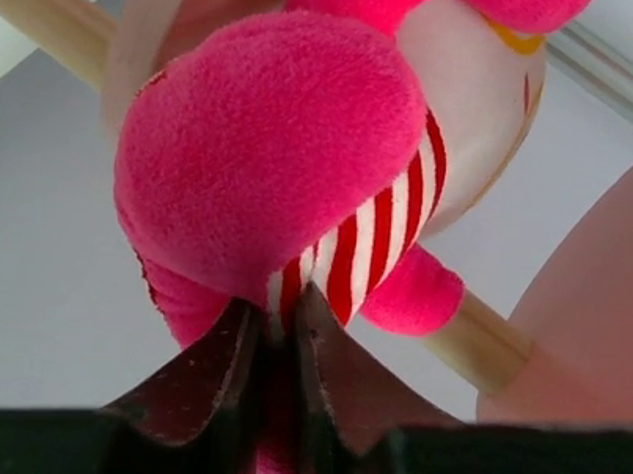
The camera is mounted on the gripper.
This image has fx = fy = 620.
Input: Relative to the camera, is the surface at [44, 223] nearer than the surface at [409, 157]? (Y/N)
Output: N
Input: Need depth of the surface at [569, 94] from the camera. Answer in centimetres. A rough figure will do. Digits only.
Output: 56
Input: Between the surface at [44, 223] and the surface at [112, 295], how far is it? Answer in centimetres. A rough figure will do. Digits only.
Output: 7
